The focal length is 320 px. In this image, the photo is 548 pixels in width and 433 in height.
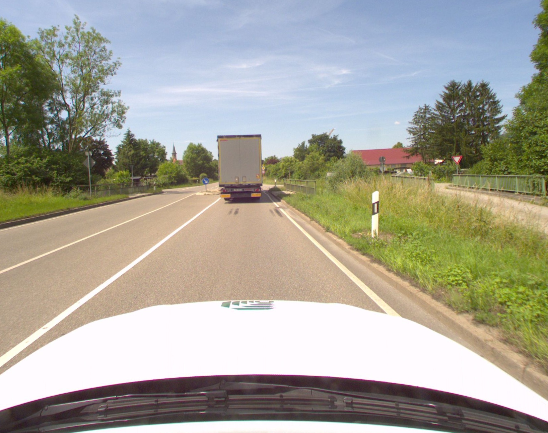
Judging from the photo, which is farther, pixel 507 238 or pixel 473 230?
pixel 473 230

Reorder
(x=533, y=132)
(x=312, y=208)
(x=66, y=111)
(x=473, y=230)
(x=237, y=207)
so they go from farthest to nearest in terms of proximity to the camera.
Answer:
(x=66, y=111) > (x=533, y=132) > (x=237, y=207) > (x=312, y=208) > (x=473, y=230)

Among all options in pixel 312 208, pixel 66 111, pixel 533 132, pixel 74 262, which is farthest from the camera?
pixel 66 111

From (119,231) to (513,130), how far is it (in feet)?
72.1

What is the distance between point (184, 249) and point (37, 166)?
1969 cm

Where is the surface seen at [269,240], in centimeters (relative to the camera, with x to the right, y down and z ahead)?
(-16, 55, 808)

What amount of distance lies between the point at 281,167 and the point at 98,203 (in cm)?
4951

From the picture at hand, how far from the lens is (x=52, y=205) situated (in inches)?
574

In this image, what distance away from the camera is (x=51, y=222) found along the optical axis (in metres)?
11.6

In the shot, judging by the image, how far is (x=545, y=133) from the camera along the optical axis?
1729 cm

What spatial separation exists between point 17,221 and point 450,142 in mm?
89014

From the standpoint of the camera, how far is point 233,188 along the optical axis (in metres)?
22.0

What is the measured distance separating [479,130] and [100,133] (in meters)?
78.9

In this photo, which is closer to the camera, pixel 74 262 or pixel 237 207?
pixel 74 262

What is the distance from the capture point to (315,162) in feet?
184

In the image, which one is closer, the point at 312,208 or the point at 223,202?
the point at 312,208

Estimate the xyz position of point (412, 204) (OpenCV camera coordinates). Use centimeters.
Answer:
(350, -36, 877)

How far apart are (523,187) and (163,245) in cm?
1931

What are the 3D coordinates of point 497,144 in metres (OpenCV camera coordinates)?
(14.82, -4.90, 23.01)

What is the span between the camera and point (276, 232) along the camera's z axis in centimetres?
921

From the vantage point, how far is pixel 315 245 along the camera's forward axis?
745cm

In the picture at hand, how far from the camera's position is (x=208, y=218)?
12.3 meters

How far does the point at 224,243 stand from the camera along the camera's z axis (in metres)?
7.58
